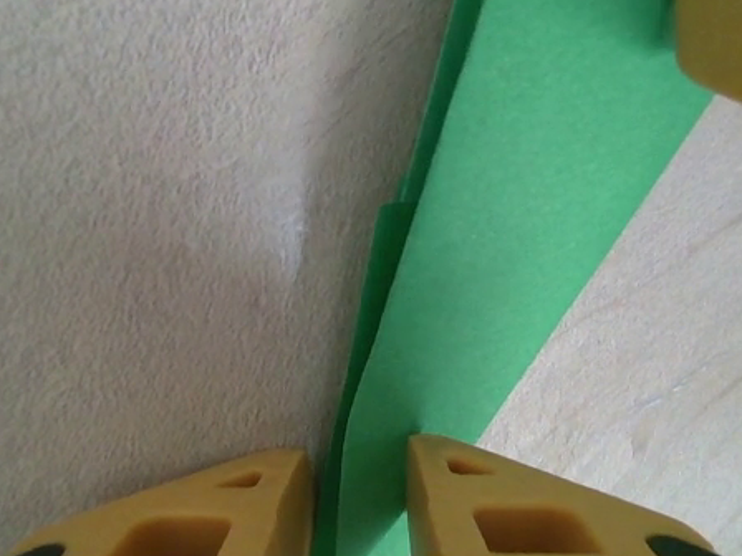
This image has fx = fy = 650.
Compared with the jaws, is the green sheet near (573, 108) on the left or the right?
Answer:
right
Compute the distance along the gripper's forward axis from the finger tips to the green sheet near (573, 108). Use mm. Leave out the unit.
Answer:
15
In camera terms, does the TCP go up or down to point at the green sheet near (573, 108)?
Answer:
up
